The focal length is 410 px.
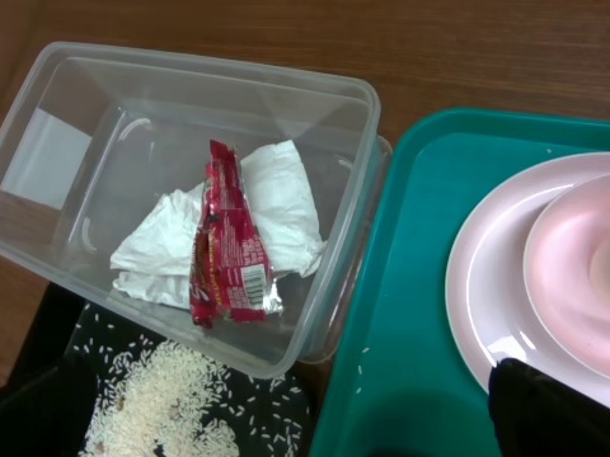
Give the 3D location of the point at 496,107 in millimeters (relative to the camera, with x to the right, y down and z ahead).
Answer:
(149, -95, 325)

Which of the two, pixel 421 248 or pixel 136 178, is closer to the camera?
pixel 421 248

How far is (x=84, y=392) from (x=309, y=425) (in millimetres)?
250

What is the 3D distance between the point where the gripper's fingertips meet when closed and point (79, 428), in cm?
4.7

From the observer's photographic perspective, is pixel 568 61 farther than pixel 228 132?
No

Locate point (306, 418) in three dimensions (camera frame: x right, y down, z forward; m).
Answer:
(0.001, 0.143, 0.310)

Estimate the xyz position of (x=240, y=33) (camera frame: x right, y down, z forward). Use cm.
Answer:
(-6.7, -20.3, 42.7)

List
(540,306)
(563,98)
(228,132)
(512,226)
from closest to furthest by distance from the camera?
(540,306)
(512,226)
(563,98)
(228,132)

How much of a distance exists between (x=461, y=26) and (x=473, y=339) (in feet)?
0.847

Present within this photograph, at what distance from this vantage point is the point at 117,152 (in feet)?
1.420

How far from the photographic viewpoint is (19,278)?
0.442 metres

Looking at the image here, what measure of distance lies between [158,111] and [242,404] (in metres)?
0.293

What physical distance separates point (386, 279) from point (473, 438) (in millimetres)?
119

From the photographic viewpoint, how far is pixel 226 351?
0.790 feet

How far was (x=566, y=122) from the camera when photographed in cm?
28.7

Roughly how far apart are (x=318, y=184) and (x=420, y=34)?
6.32 inches

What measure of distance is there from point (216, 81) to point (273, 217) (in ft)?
0.370

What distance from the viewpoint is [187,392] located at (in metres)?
0.343

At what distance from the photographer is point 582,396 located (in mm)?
74

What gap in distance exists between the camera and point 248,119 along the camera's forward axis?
0.380 m

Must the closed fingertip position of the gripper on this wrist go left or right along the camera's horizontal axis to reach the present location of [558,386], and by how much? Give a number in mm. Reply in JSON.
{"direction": "right", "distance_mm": 51}

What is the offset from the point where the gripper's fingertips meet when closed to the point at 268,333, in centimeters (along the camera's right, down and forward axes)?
(-2.4, 4.5, 21.5)

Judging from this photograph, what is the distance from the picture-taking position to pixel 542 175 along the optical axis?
28.5cm

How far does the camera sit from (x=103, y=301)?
0.280 meters

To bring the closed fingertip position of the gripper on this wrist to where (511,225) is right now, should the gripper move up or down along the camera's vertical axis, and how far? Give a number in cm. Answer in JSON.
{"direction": "up", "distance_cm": 3.6}

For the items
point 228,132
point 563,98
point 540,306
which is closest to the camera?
point 540,306

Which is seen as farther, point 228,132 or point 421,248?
point 228,132
